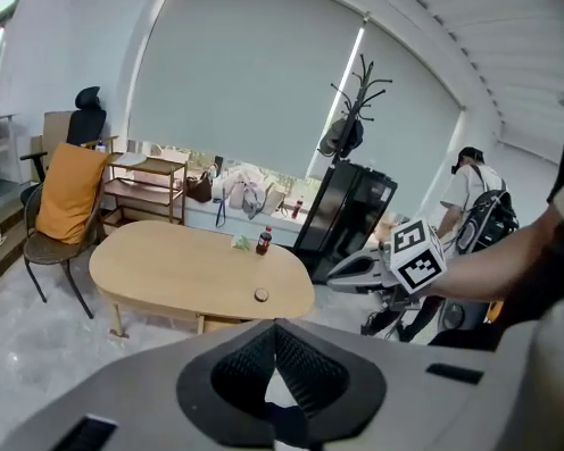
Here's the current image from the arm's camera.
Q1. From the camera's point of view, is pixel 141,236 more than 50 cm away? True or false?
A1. True

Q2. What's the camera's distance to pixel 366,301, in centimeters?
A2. I'd say 152.2 cm.

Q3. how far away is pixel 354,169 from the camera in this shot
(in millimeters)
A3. 1114 mm from the camera.

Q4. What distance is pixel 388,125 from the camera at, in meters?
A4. Estimated at 1.453 m.

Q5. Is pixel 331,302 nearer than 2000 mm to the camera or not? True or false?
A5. True

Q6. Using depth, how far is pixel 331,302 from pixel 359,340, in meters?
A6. approx 1.489 m

